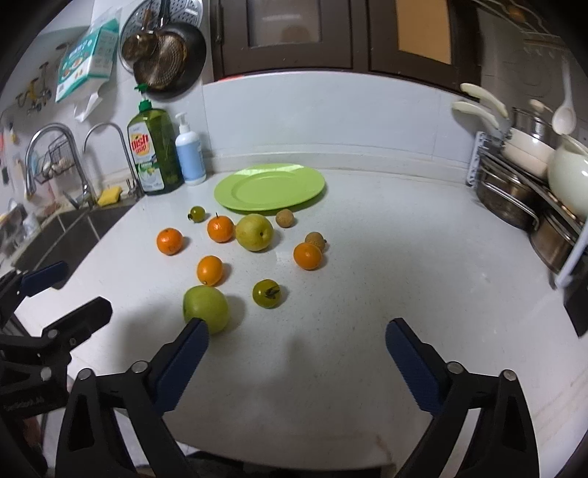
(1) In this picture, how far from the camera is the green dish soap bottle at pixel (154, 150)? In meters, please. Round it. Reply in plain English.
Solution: The camera is 0.42 m from the green dish soap bottle at pixel (154, 150).
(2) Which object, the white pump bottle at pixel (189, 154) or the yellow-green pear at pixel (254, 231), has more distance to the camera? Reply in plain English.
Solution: The white pump bottle lies farther out.
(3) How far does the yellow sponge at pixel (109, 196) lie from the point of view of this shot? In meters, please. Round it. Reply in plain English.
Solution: 0.54 m or so.
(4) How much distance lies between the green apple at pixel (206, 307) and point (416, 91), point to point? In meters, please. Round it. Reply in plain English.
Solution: Best guess: 0.60 m.
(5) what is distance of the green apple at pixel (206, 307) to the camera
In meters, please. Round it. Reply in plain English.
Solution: The camera is 0.19 m from the green apple at pixel (206, 307).
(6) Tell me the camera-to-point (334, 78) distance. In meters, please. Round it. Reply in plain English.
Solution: It's 0.40 m away.
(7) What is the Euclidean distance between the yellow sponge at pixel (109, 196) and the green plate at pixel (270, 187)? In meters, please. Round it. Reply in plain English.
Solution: ~0.56 m
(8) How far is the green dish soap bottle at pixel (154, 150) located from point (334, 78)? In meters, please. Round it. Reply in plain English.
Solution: About 0.45 m, straight-line.
